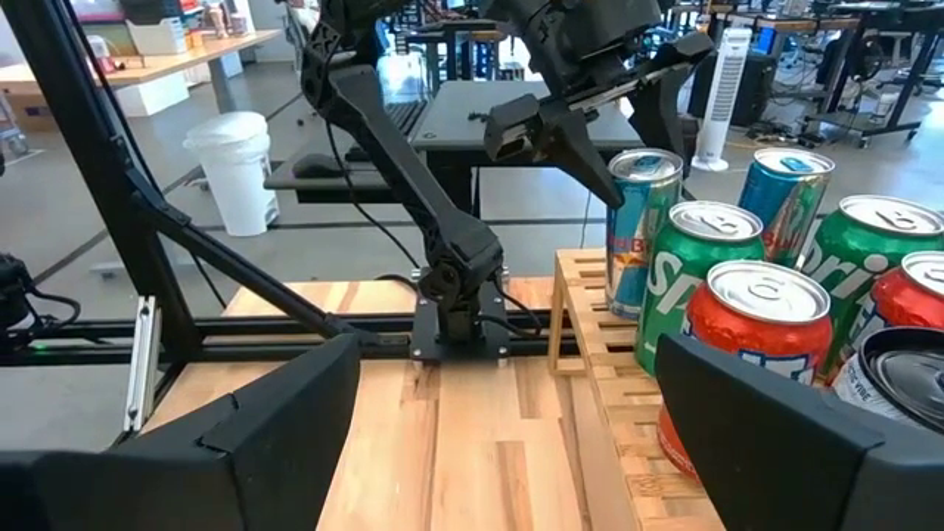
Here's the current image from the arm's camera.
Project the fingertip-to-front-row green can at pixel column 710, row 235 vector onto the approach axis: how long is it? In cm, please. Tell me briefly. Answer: I'd say 17.2 cm.
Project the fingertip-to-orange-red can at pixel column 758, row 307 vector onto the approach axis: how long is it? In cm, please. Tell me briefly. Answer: I'd say 10.4 cm.
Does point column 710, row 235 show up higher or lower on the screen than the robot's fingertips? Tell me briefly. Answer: In the picture, point column 710, row 235 appears higher than the robot's fingertips.
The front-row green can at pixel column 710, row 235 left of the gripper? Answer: No
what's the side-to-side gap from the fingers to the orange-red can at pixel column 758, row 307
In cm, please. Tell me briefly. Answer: 12.5 cm to the right, approximately.
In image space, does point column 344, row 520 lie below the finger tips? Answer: Yes.
